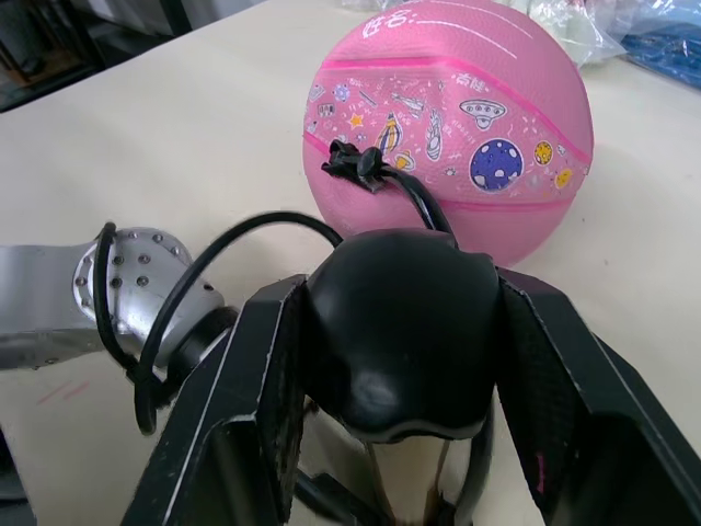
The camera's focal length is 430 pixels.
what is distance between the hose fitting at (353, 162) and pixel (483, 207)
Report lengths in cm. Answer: 7
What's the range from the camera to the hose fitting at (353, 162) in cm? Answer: 21
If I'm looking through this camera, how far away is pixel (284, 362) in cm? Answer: 7
